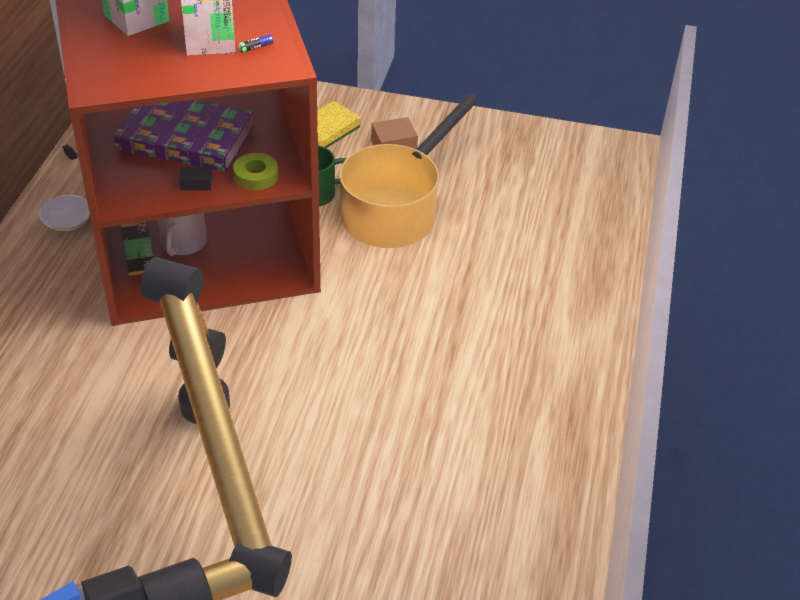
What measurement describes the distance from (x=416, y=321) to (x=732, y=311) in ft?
4.604

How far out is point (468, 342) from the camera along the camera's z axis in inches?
75.48

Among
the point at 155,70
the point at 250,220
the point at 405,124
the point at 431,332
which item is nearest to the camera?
the point at 155,70

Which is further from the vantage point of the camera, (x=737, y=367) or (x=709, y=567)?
(x=737, y=367)

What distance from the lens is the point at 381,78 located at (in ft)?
12.177

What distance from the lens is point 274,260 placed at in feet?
6.636

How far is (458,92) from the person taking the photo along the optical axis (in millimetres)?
3733

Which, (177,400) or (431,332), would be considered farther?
(431,332)

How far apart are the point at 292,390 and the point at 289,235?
342 millimetres

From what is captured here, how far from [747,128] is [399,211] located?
77.94 inches

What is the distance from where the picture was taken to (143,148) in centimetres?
187.5

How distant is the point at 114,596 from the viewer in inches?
53.30

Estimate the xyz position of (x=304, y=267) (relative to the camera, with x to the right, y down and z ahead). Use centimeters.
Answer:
(-15.9, -5.4, 201.3)

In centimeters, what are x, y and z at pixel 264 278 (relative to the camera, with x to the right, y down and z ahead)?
(-22.3, -3.5, 199.1)

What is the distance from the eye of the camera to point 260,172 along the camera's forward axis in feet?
6.014

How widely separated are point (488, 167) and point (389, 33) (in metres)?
1.590

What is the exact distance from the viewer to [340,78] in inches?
148.27

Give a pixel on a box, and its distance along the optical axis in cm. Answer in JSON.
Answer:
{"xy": [394, 133], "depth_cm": 223.0}
